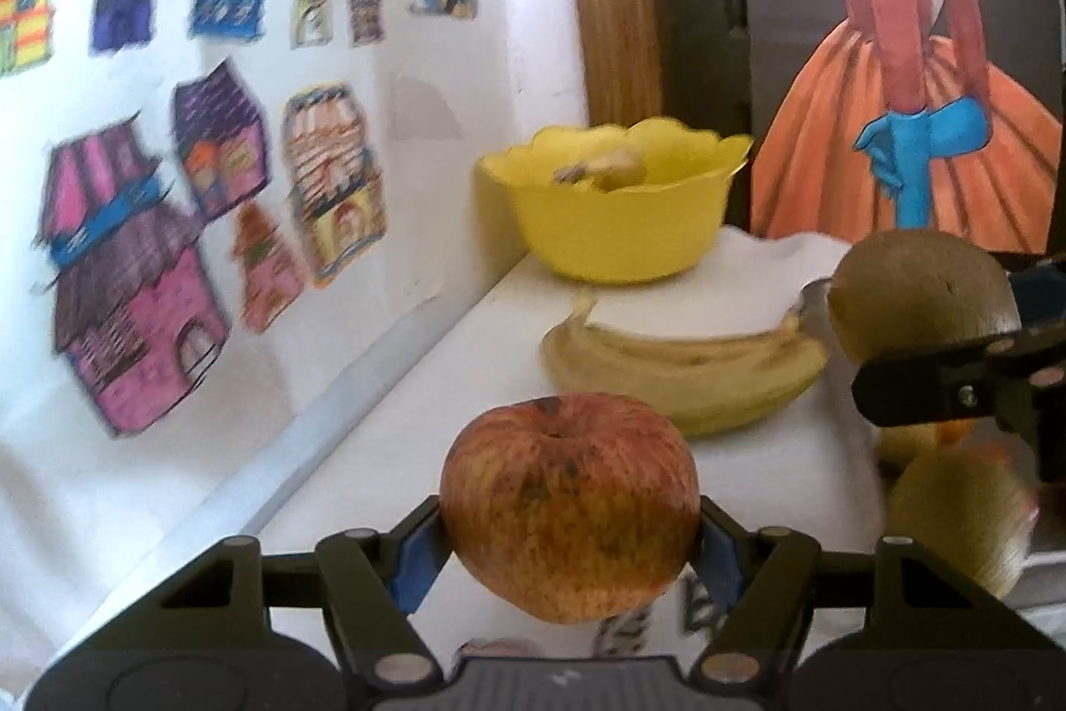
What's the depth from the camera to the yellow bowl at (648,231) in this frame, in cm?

Approximately 39 cm.

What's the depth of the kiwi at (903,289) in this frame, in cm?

Approximately 13 cm.

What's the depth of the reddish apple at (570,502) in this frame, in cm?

Approximately 11 cm.

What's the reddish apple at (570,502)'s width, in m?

Approximately 0.06 m.

